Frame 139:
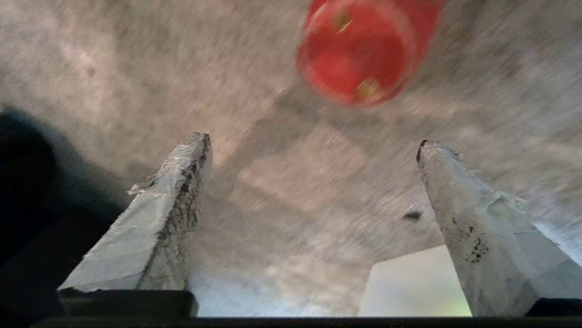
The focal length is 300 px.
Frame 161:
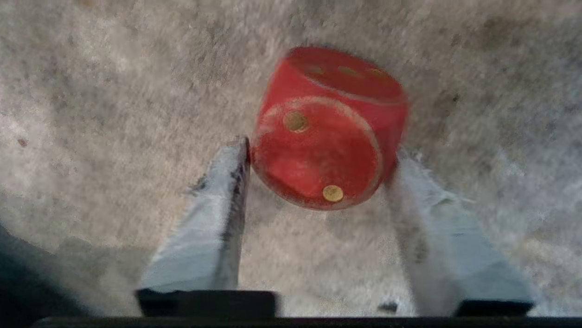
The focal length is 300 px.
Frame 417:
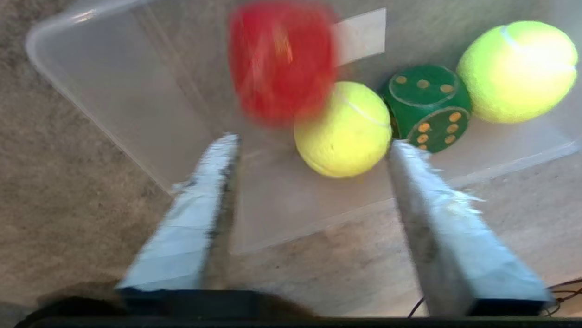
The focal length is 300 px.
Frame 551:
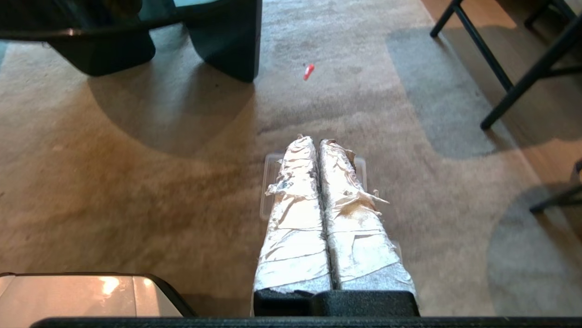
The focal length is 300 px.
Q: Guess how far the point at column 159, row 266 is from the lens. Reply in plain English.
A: The camera is separated from the point at column 159, row 266 by 692 millimeters.
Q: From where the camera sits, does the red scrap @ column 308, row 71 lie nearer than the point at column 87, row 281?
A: no
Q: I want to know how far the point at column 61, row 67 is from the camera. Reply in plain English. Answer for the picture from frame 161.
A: Relative to the camera, the point at column 61, row 67 sits at a depth of 169 millimeters.
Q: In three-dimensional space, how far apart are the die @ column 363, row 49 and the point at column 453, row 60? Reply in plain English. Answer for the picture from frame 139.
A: The actual distance between the die @ column 363, row 49 and the point at column 453, row 60 is close to 67 millimeters.
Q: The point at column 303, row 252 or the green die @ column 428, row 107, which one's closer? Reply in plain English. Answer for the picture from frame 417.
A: Of the green die @ column 428, row 107 and the point at column 303, row 252, the lower depth value goes to the green die @ column 428, row 107.
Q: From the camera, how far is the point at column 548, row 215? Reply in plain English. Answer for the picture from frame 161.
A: From the lens, the point at column 548, row 215 is about 144 millimeters away.
